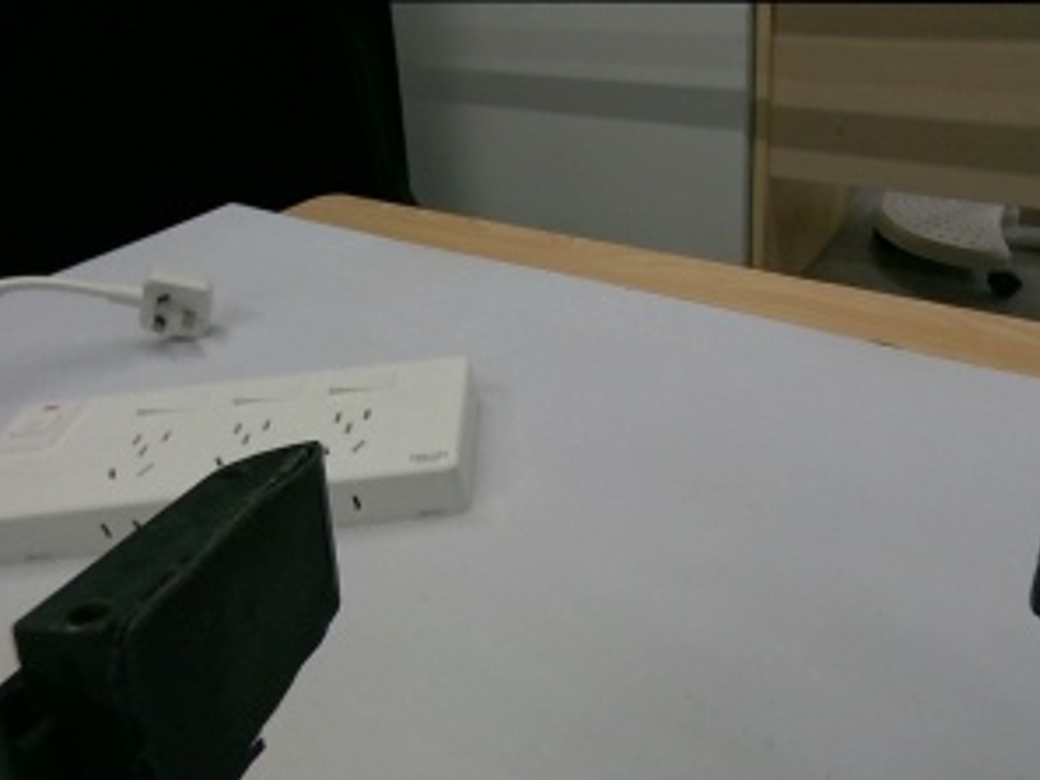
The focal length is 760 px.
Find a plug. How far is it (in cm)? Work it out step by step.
Location: (176, 295)
Endpoints: (171, 337), (181, 279)
Size in the image = √((181 − 171)² + (337 − 279)²) = 59 px
Actual size ≈ 3.5 cm
Depth = focal length × actual size ÷ size in the image = 760 × 3.5 ÷ 59 = 45.1 cm
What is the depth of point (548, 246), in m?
0.580
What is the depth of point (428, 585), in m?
0.280
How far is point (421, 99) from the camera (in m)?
1.782
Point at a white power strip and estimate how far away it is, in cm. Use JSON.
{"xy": [89, 463], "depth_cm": 31.8}
